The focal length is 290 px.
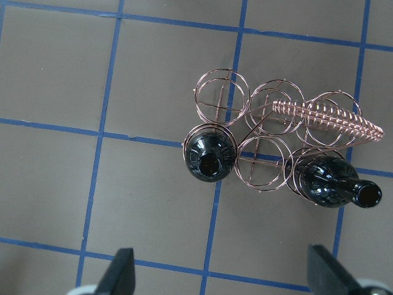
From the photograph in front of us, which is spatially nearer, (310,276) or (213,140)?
(310,276)

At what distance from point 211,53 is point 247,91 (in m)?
0.103

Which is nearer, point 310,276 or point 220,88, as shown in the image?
point 310,276

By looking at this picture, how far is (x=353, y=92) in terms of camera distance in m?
0.549

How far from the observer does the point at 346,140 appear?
550mm

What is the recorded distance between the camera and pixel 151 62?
22.21 inches

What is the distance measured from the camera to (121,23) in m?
0.567

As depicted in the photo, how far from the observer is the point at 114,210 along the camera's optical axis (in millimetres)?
563

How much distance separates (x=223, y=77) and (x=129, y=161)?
24.8cm

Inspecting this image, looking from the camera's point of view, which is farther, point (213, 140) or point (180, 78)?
point (180, 78)

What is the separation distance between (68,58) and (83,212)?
308 millimetres

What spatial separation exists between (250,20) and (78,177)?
0.459 meters

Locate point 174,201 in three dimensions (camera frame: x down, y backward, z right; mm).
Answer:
(105, -559, -45)

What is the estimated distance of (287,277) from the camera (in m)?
0.548

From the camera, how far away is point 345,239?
1.788ft

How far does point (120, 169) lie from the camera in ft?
1.850

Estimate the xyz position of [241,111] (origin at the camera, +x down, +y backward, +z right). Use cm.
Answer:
(-7.1, -55.4, 8.5)
